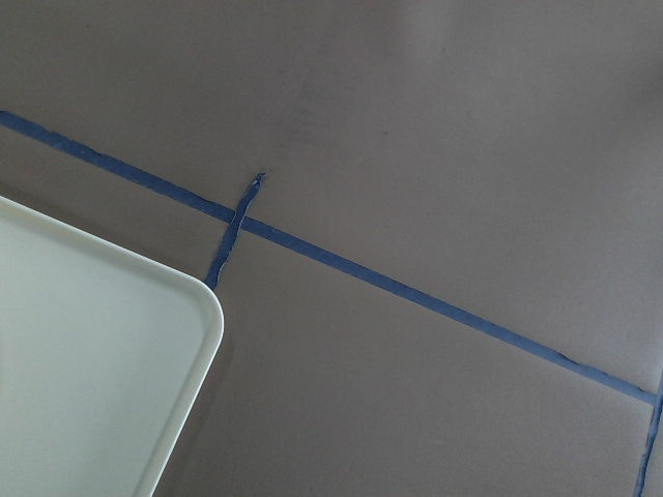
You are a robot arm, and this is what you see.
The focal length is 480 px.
Depth to the spot at column 425, row 79, please. Report lengths in millimeters. 393 mm.
Depth to the spot at column 54, row 98, please. Report lengths in millimeters. 316 mm.
Depth to the spot at column 200, row 120, please. Report lengths in millimeters. 341 mm.
Depth to the spot at column 298, row 407, please. Report lengths in millimeters. 341 mm.
